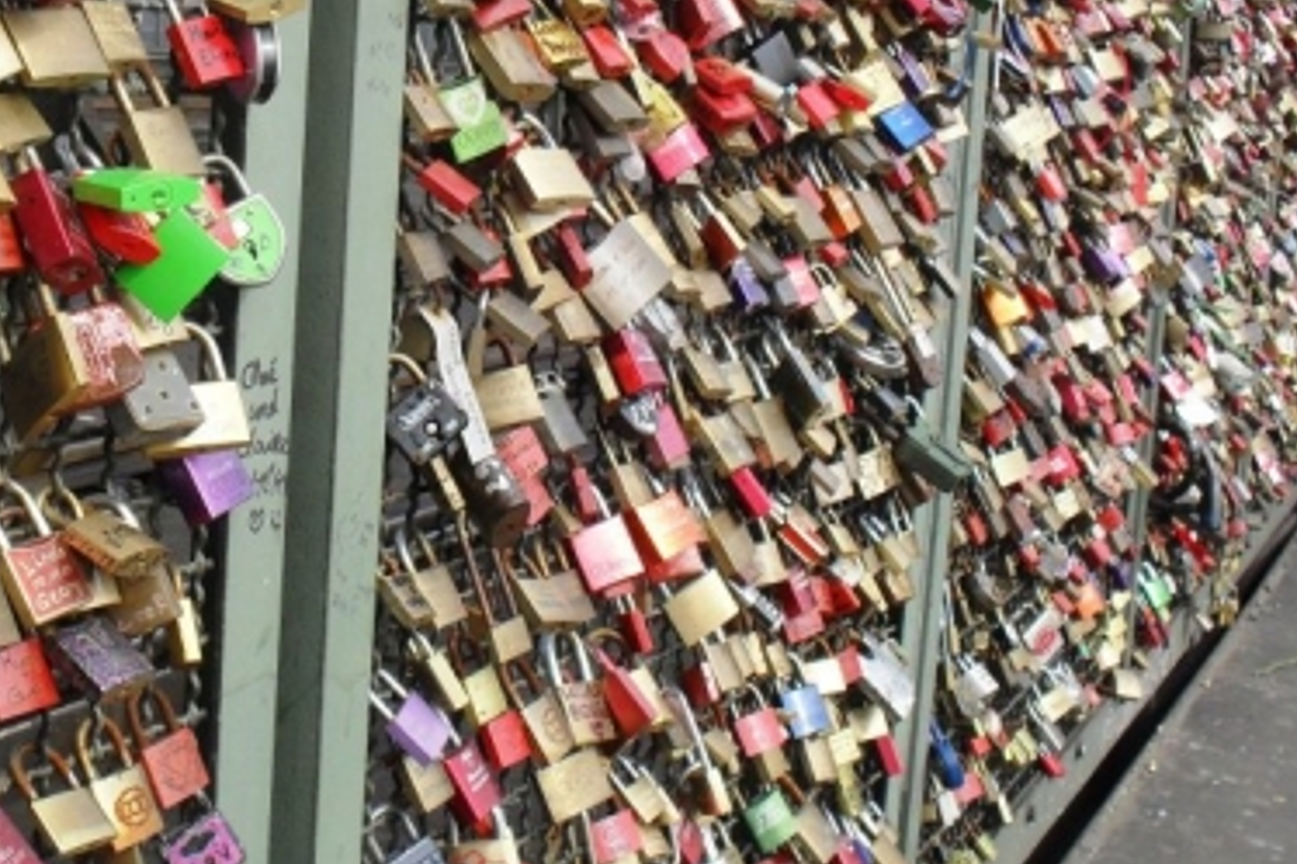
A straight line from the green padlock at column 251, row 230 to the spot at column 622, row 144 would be 0.33 m long.
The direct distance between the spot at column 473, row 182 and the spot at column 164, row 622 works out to 0.32 m.
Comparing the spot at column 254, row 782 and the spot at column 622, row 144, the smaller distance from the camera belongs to the spot at column 254, row 782.
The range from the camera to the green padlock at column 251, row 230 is 1.28 m.
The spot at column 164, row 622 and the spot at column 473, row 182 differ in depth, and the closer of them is the spot at column 164, row 622.
